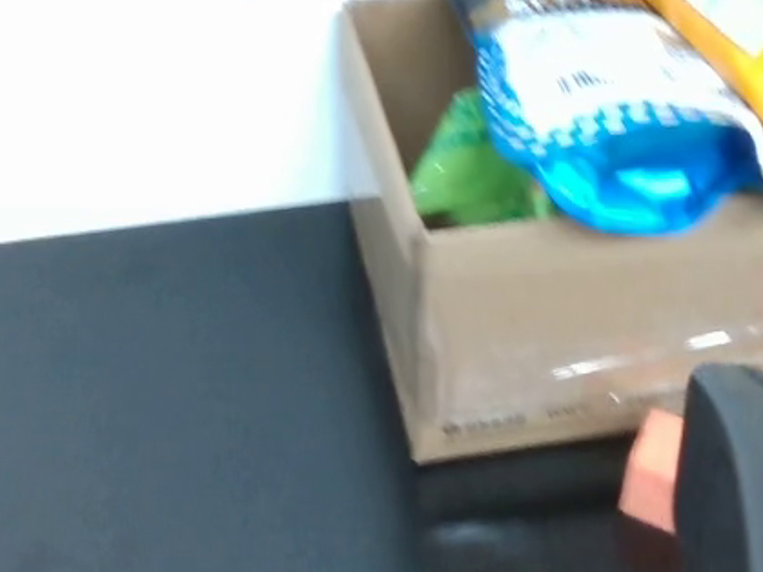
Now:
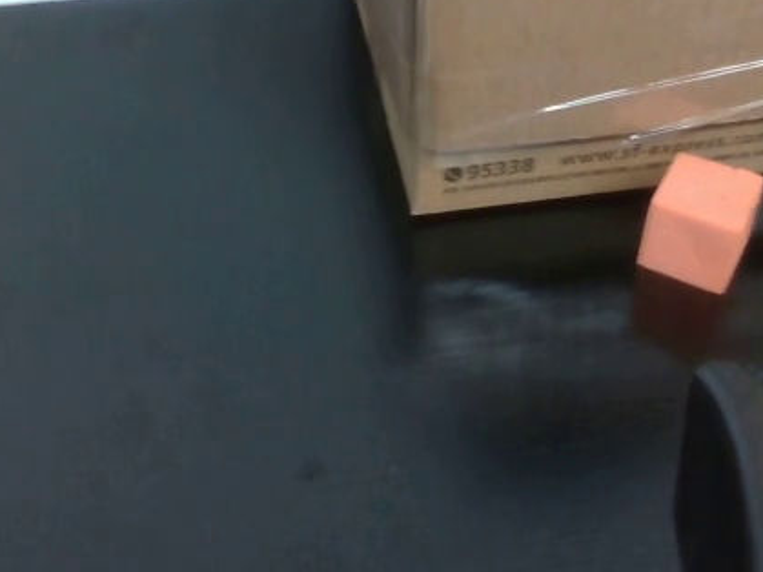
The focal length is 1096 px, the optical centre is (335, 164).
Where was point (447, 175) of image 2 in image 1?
[446, 430]
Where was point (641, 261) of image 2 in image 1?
[622, 508]
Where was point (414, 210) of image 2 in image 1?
[416, 457]
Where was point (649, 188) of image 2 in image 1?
[629, 436]
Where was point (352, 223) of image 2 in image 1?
[361, 470]
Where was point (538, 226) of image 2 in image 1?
[530, 473]
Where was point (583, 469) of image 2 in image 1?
out of view
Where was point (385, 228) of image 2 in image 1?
[391, 476]
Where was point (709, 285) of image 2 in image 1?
hidden
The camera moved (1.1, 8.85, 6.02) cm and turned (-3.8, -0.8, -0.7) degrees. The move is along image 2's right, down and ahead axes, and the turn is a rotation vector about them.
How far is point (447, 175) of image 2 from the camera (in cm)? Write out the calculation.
Match in image 1: (446, 430)
Lens distortion: small
Without the rotation = (446, 430) rotated by (3.8, 0.8, 0.7) degrees = (457, 356)
Disparity in y = 356 - 175 = 181 px
Pixels from centre = 356 - 164 = 192 px
Depth = (focal length · move down - pixels from centre · move ahead) / disparity = (1096 · 8.85 - 192 · 6.02) / 181 = (9699.6 - 1155.84) / 181 = 8543.76 / 181 = 47.2 cm
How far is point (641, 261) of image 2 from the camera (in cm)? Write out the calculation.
Match in image 1: (622, 508)
Lens distortion: small
Without the rotation = (622, 508) rotated by (3.8, 0.8, 0.7) degrees = (629, 434)
Disparity in y = 434 - 261 = 173 px
Pixels from centre = 434 - 164 = 270 px
Depth = (focal length · move down - pixels from centre · move ahead) / disparity = (1096 · 8.85 - 270 · 6.02) / 173 = (9699.6 - 1625.4) / 173 = 8074.2 / 173 = 46.7 cm
